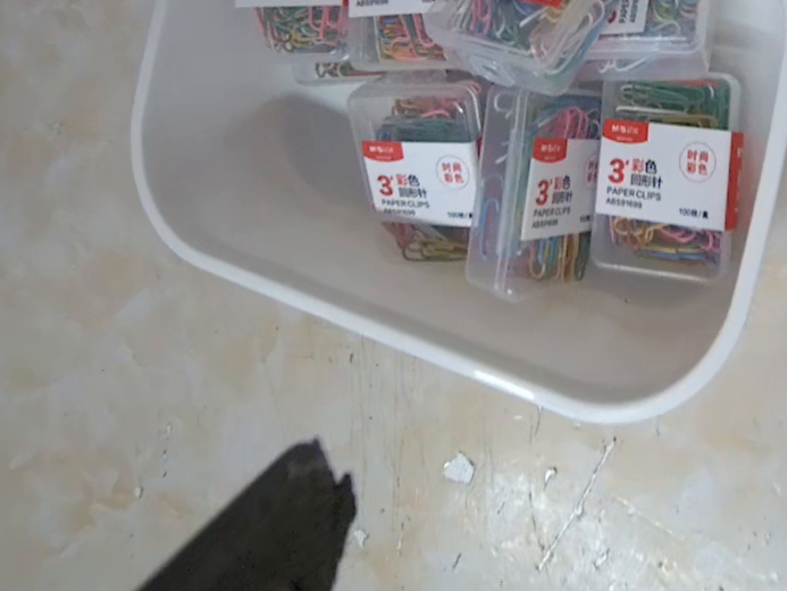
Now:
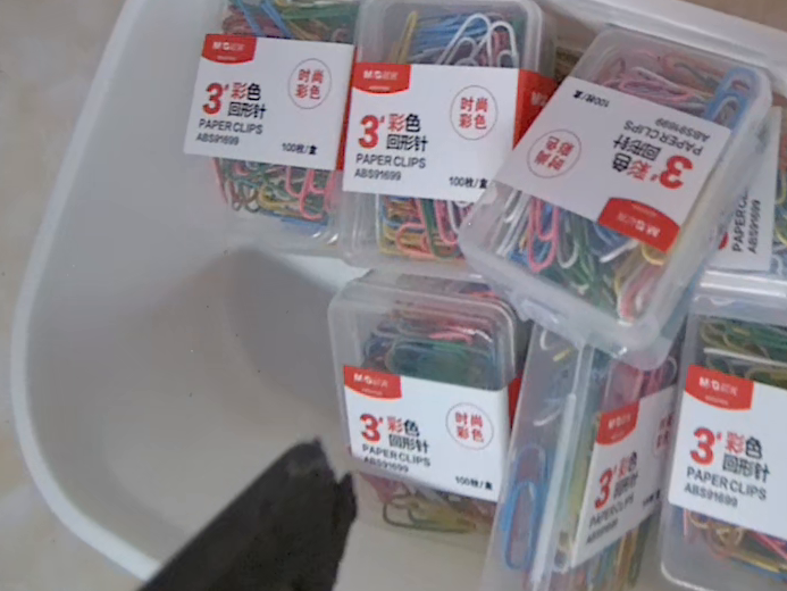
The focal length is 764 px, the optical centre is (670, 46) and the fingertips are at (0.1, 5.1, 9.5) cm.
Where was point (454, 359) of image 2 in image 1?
[439, 130]
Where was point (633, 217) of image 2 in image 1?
out of view
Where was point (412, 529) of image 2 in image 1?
[424, 261]
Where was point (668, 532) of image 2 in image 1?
[598, 235]
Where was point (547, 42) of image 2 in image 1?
out of view
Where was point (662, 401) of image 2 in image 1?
[588, 147]
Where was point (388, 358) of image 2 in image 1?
[393, 135]
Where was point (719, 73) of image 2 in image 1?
out of view
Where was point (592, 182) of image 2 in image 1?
out of view
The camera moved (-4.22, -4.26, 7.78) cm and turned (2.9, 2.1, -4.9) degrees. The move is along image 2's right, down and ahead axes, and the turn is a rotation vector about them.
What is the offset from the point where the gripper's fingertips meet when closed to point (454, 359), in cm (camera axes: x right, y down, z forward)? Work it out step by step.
Match in image 1: (439, 130)
Lens distortion: small
With the camera's turn undone = (439, 130) rotated by (-2.9, -2.1, 4.9) degrees = (398, 149)
Shift in y = 149 - 359 = -210 px
Pixels from centre = 149 - 46 = 103 px
Depth = (focal length * move down - pixels from centre * move ahead) / shift = (764 * (-4.26) - 103 * 7.78) / (-210) = (-3254.64 - 801.34) / (-210) = -4055.98 / (-210) = 19.3 cm
Right of the camera ≈ -5.4 cm
Down from the camera ≈ 7.4 cm
Offset = (right, down, depth) - fingertips = (-5.4, 7.4, 19.3) - (0.1, 5.1, 9.5) = (-5.5, 2.3, 9.8) cm
Between the fingers? no
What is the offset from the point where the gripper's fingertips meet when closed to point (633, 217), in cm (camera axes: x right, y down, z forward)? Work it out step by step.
Match in image 1: out of view, so can't triangulate
Depth by eye ≈ 16.7 cm
Right of the camera ≈ -0.8 cm
Down from the camera ≈ 3.5 cm
Offset = (right, down, depth) - fingertips = (-0.8, 3.5, 16.7) - (0.1, 5.1, 9.5) = (-0.9, -1.6, 7.2) cm
Between the fingers? no
